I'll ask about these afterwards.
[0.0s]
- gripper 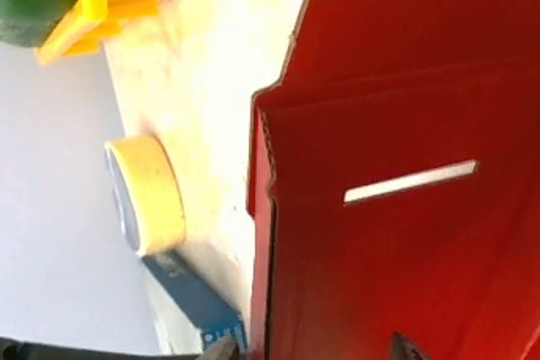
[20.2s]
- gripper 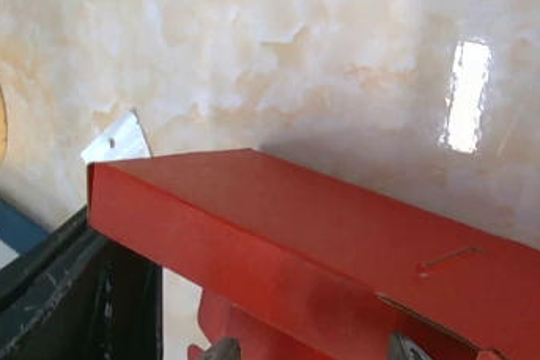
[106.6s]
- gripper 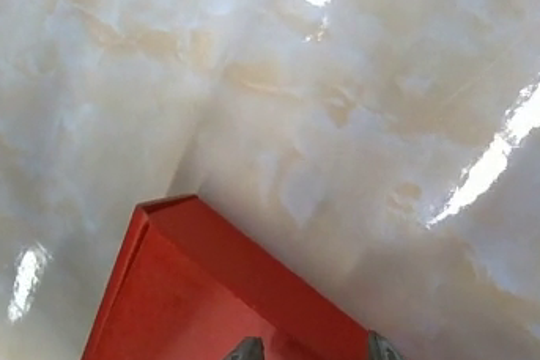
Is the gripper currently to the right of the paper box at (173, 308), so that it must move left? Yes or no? yes
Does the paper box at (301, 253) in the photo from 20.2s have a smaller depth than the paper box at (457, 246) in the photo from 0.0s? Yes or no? no
